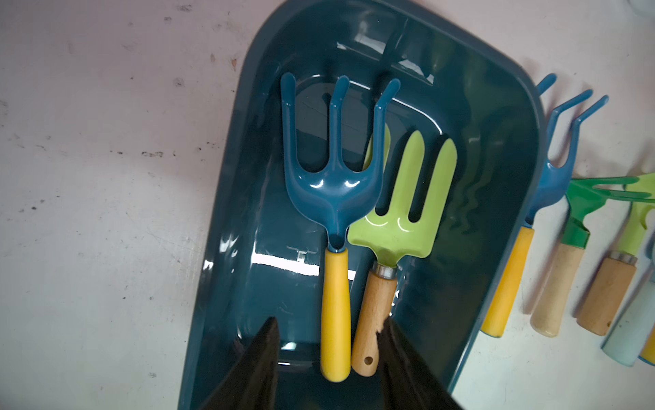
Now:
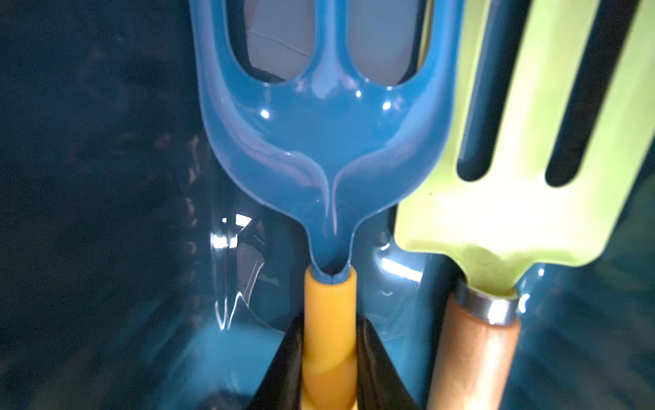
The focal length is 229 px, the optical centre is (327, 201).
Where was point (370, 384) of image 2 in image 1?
on the gripper
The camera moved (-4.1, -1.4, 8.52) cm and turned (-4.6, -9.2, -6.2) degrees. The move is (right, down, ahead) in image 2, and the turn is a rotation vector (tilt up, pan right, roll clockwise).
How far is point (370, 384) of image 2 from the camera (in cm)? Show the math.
Same point in image 1: it moves with the camera, so can't triangulate
Depth by eye ≈ 6.4 cm
